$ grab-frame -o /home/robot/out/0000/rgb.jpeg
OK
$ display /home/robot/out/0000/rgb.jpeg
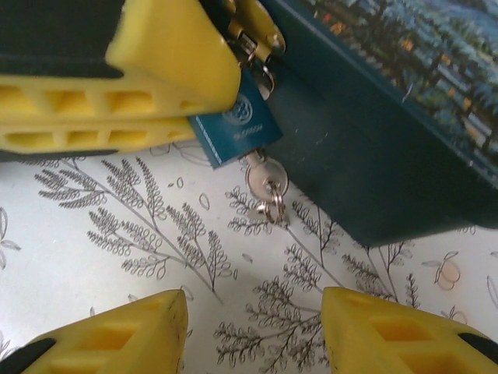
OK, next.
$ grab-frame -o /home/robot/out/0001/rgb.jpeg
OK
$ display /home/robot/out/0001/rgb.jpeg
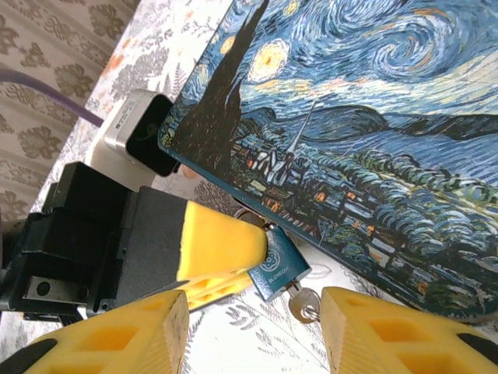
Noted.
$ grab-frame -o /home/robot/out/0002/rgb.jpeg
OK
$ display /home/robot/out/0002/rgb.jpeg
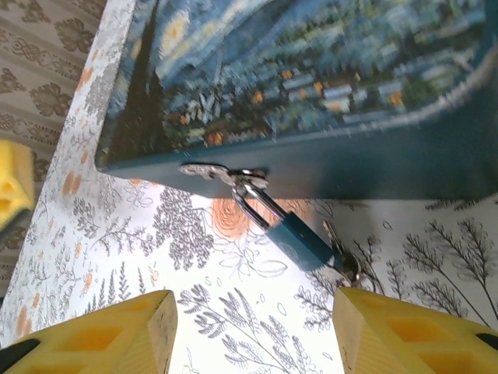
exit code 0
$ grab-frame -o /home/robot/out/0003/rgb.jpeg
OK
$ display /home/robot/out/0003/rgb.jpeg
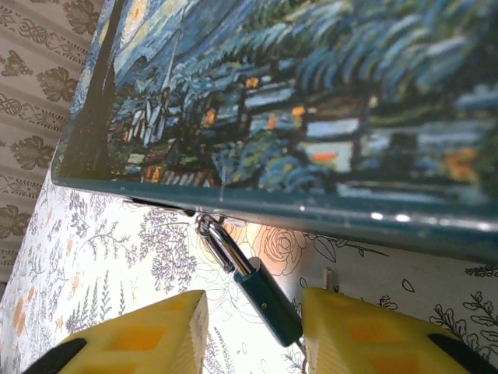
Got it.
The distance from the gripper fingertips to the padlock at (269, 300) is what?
0.5 cm.
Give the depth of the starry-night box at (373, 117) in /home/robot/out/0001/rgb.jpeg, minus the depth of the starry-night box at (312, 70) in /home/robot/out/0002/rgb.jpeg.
2.1 cm.
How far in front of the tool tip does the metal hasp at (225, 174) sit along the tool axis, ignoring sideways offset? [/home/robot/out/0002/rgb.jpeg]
3.0 cm.
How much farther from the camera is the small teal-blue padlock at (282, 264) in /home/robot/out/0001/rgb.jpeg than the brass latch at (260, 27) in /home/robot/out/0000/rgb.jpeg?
5.4 cm.
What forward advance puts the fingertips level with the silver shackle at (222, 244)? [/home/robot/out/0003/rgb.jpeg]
0.7 cm.
